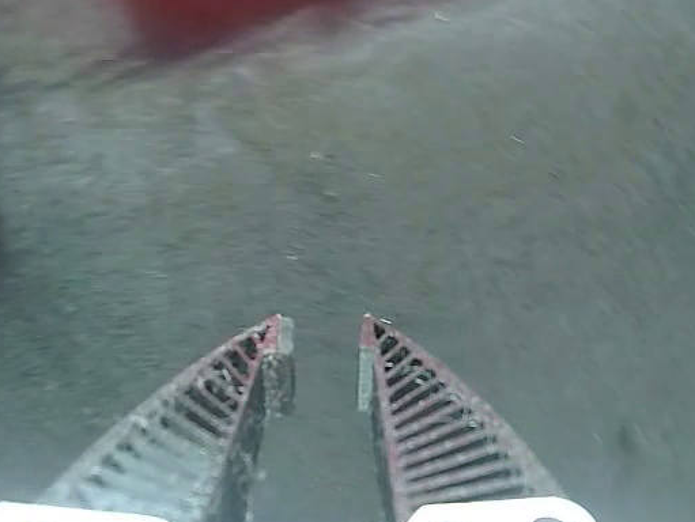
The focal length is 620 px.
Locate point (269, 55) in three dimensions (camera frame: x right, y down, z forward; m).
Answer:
(-0.028, -0.073, 0.217)

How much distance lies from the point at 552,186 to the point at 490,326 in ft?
0.184

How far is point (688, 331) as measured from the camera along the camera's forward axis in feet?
0.771

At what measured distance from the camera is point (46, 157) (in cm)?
20.5

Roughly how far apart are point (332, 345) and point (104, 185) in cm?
9.7

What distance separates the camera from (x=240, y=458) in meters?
0.101

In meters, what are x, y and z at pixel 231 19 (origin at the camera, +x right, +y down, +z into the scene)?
(-0.041, -0.086, 0.215)

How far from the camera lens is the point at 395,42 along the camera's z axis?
0.732 feet

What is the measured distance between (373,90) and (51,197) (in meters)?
0.118

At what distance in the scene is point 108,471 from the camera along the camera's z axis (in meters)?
0.087

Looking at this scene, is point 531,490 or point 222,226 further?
point 222,226

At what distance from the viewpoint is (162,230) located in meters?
0.210

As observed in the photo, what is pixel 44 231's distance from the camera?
205 millimetres

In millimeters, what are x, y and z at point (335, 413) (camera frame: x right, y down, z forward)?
(-4, 53, 217)

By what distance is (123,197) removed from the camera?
8.21 inches

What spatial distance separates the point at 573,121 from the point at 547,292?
0.064m

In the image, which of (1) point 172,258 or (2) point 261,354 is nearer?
(2) point 261,354

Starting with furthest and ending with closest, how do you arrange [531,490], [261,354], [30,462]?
[30,462] → [261,354] → [531,490]

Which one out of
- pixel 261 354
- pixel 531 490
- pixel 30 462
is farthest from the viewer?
pixel 30 462

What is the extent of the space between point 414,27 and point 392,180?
0.056 meters

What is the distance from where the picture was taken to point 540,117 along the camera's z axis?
0.229m

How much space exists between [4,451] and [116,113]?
0.392 ft
